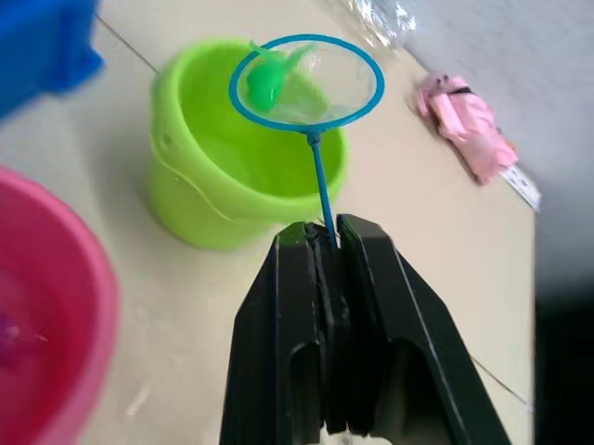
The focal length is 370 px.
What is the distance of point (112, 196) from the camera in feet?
0.779

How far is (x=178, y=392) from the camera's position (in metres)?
0.212

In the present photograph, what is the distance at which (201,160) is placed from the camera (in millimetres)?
173

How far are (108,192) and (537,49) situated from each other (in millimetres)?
610

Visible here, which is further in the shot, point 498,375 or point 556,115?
point 556,115

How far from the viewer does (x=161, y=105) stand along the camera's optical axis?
0.174 meters

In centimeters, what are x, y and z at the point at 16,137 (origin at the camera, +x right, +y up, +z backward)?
(-17.5, 5.1, -22.3)

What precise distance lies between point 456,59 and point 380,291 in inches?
25.23

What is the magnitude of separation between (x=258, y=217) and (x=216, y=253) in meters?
0.087

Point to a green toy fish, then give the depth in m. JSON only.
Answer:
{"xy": [269, 79], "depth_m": 0.178}

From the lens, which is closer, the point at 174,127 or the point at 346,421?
the point at 346,421

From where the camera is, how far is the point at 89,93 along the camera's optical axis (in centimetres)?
25.8

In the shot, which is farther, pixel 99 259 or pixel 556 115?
pixel 556 115

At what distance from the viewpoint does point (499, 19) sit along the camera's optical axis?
0.528m

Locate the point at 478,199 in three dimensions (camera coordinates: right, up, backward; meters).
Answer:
(0.254, 0.028, -0.510)

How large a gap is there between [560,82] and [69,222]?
66.9 centimetres

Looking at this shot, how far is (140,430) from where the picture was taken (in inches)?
7.69

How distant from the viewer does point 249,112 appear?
0.538ft
